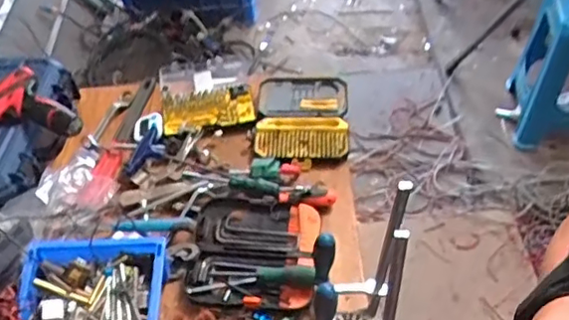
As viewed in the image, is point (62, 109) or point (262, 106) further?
point (262, 106)

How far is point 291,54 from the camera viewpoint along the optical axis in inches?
109.62

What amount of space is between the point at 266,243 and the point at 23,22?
1.838 meters

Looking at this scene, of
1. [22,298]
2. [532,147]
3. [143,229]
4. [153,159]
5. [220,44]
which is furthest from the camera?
[220,44]

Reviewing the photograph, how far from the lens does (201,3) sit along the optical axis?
281.4 centimetres

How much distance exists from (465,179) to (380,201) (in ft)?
1.077

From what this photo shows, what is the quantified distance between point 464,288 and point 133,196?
1.137 metres

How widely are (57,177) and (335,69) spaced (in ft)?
6.325

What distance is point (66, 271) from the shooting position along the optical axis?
0.917 meters

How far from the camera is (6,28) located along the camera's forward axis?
2.306 meters

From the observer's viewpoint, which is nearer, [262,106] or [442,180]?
[262,106]

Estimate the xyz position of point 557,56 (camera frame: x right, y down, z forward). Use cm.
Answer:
(108.4, -41.3, 234.1)

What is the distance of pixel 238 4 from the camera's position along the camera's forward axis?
2798mm

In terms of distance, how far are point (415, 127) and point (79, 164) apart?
5.222ft

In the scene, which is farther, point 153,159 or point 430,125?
point 430,125

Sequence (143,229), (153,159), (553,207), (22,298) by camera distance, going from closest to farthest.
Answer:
(22,298) → (143,229) → (153,159) → (553,207)

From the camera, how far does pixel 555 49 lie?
2.308 metres

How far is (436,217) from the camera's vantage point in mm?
2064

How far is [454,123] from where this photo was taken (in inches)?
97.78

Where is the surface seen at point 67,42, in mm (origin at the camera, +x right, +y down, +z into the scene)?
(-938, -509, 2545)

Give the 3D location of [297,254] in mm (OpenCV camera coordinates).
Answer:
(23, 163, 1013)

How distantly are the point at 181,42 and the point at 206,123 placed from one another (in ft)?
5.537

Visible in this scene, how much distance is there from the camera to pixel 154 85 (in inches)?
51.93
